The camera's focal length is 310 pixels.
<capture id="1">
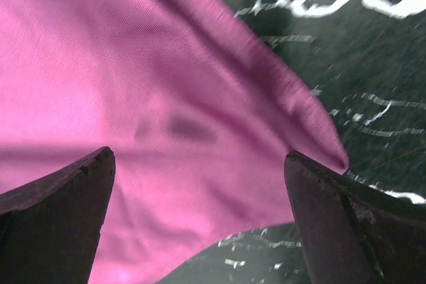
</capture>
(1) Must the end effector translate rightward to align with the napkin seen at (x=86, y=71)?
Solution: No.
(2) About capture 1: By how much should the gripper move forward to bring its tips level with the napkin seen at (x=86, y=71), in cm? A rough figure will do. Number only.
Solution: 3
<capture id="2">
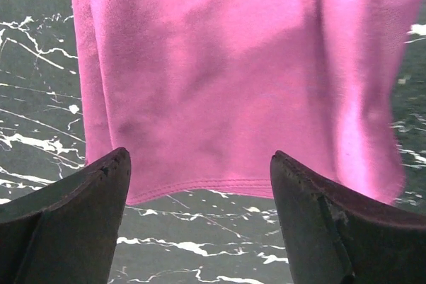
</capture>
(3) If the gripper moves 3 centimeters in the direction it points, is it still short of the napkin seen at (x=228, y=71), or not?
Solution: Yes.
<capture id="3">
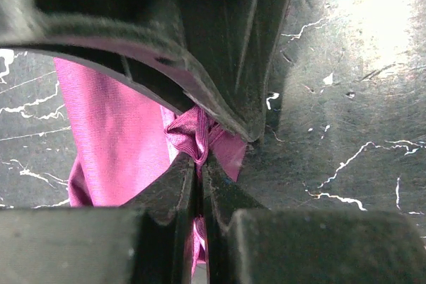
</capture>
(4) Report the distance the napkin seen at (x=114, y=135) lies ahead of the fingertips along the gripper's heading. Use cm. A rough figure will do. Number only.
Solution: 3
